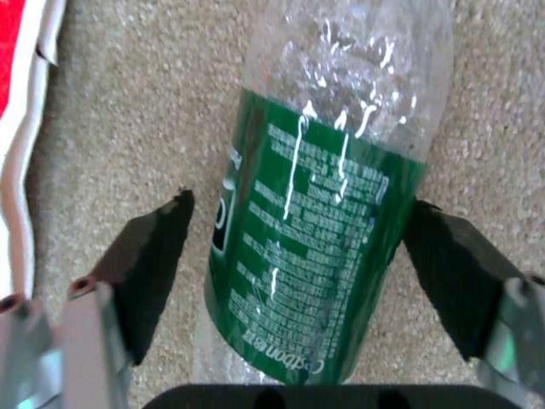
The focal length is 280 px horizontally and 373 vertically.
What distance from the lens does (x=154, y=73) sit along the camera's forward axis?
12.5 centimetres

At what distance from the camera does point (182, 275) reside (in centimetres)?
13.9

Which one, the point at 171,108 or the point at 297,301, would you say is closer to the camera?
the point at 297,301

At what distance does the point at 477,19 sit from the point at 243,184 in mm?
112

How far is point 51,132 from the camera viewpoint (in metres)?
0.132

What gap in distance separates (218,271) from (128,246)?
29 millimetres

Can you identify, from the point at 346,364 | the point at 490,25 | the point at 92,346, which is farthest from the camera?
the point at 490,25

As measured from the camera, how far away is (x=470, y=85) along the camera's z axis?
0.117 m

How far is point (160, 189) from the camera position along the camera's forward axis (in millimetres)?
133

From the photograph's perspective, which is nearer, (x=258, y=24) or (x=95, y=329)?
(x=95, y=329)

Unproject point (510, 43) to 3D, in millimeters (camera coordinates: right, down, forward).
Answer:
(98, -50, 113)

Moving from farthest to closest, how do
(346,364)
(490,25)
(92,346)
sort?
(490,25) → (346,364) → (92,346)

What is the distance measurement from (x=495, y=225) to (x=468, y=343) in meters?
0.062

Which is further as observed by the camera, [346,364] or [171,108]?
[171,108]

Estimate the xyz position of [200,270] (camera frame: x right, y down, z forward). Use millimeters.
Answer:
(-37, 24, 138)

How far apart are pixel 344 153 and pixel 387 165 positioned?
1.2 centimetres

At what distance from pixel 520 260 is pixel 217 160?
14.3 centimetres

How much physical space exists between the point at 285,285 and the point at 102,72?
11.6cm

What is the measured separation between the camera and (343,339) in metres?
0.078

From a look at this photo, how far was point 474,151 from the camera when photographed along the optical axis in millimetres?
120

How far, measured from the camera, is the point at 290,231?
0.070 meters

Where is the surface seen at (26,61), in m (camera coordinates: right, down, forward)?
(-0.101, -0.044, 0.112)

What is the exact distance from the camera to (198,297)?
5.52 inches
